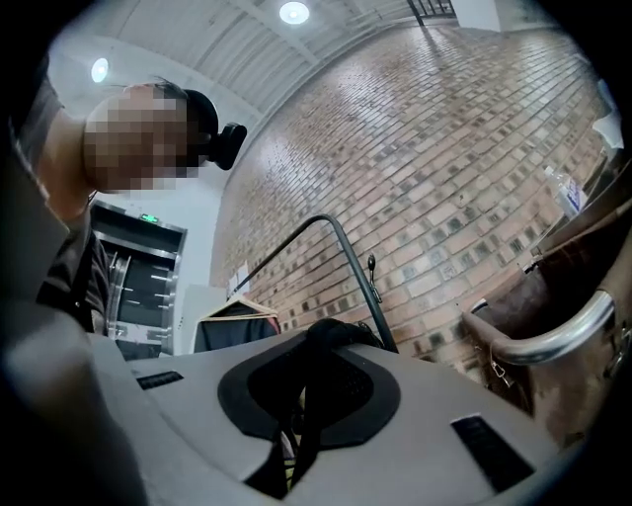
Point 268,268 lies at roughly 41.5 inches from the camera.
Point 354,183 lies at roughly 29.1 inches from the camera.
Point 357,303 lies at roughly 22.7 inches from the camera.
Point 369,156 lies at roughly 28.0 inches from the camera.
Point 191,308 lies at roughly 45.1 inches from the camera.
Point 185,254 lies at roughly 80.9 inches from the camera.
